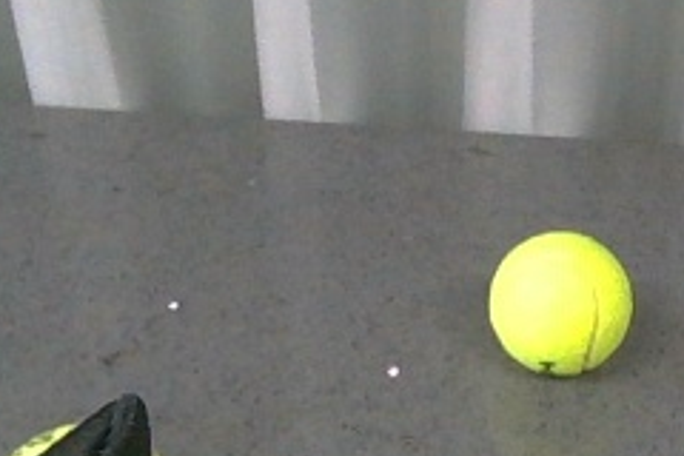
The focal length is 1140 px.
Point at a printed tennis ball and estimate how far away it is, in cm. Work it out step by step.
Pixel: (557, 283)
Edge pixels: (561, 232), (561, 374)
Size in pixels = 374 − 232 = 142 px
Actual size ≈ 6.6 cm
Depth = focal length × actual size / size in pixels = 1140 × 6.6 / 142 = 53.0 cm
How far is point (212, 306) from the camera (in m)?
0.579
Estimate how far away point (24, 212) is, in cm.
64.6
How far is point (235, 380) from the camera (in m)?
0.530
